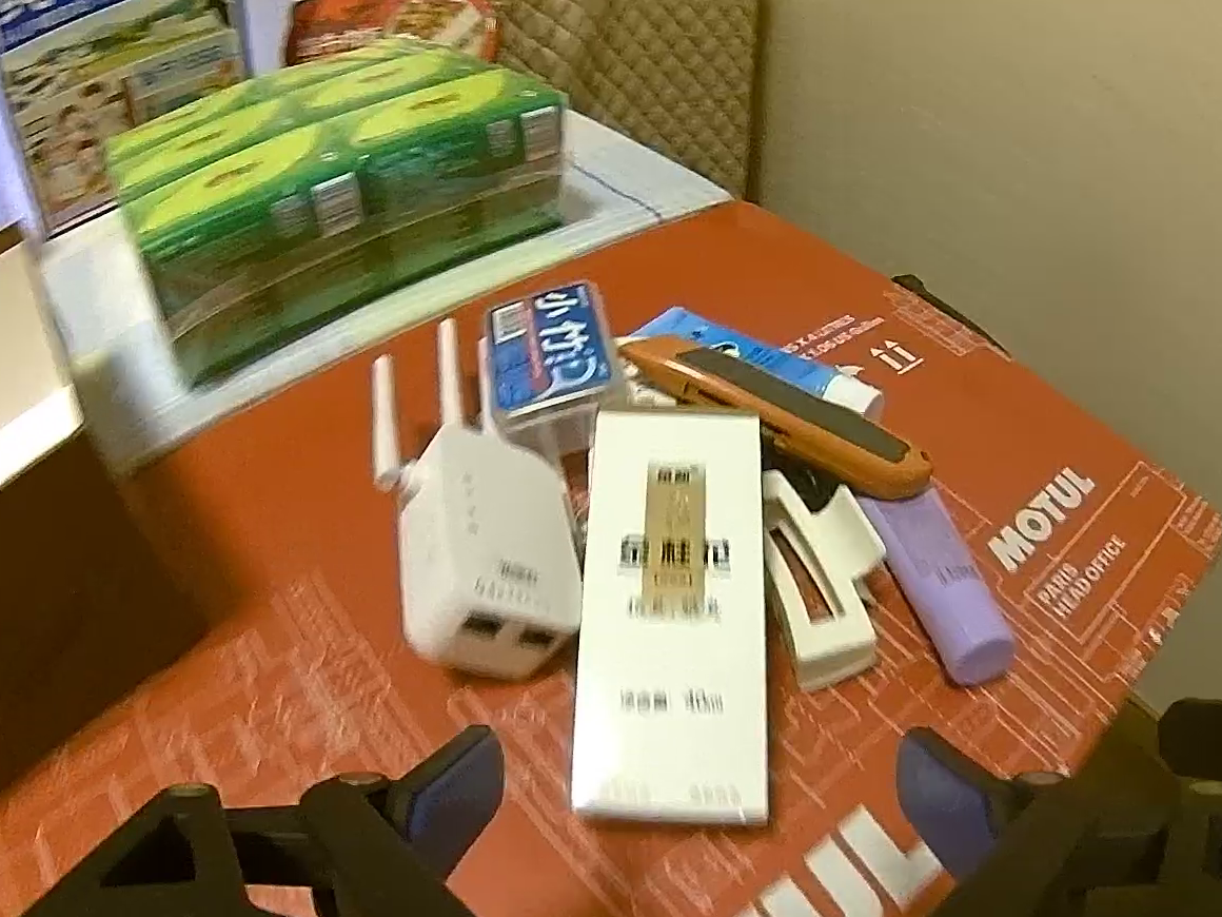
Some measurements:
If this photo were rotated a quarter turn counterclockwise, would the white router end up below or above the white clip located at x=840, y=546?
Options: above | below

below

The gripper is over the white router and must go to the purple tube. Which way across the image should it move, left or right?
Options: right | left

right

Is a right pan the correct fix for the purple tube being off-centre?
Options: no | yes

yes

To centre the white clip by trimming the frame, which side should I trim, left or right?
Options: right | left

left

